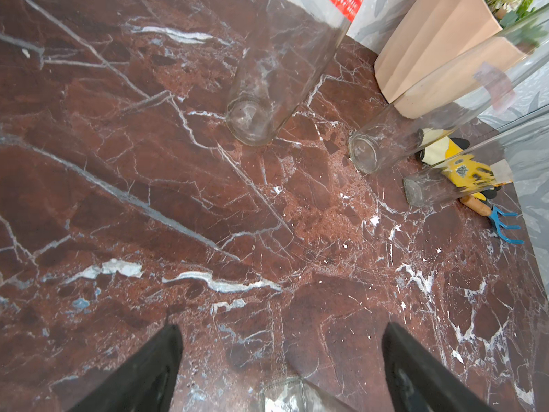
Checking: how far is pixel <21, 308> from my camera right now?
I'd say 181 mm.
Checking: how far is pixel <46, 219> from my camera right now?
I'd say 200 mm.
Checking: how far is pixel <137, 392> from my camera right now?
I'd say 70 mm.
